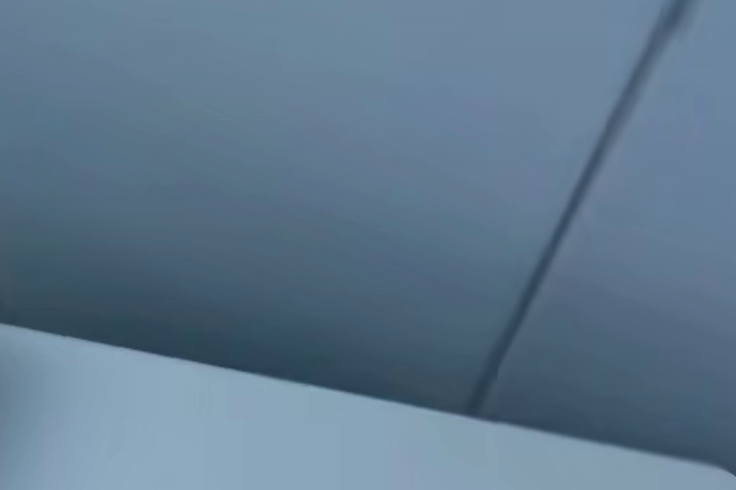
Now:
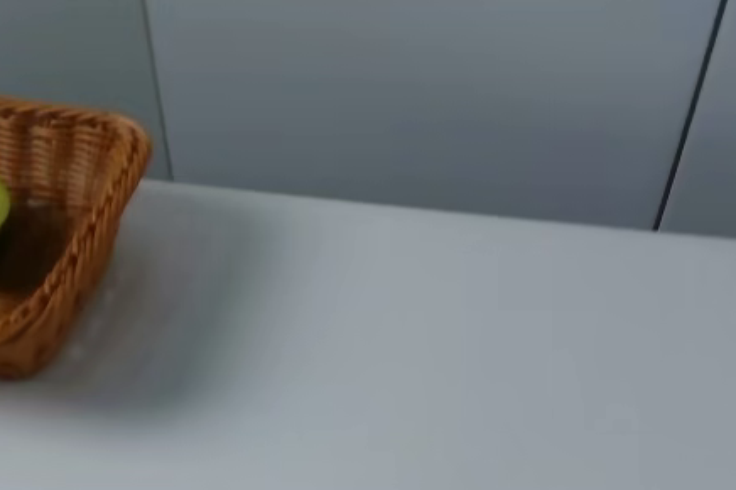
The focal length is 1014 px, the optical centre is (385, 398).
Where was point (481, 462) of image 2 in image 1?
out of view
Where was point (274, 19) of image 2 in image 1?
[70, 116]
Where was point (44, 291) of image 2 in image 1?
out of view
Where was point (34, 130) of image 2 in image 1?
out of view
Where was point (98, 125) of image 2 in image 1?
out of view
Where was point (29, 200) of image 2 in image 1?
out of view
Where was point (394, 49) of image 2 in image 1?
[216, 165]
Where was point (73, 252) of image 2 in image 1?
out of view
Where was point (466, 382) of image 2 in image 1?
out of view
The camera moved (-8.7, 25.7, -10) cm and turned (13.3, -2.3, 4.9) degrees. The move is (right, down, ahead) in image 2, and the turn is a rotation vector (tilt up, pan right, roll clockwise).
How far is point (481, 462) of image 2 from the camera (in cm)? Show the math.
In image 1: out of view, so can't triangulate
Depth by eye ~ 54.1 cm
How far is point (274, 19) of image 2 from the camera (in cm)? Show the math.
In image 1: (70, 116)
Lens distortion: small
With the camera's turn undone = (70, 116) rotated by (-13.3, 2.3, -4.9) degrees = (112, 385)
Shift in y = 385 - 19 = 366 px
Pixels from centre = 385 - 398 = -13 px
Depth = (focal length * move down - pixels from centre * move ahead) / shift = (1014 * 25.7 - (-13) * (-10)) / 366 = (26059.8 - 130) / 366 = 25929.8 / 366 = 70.8 cm
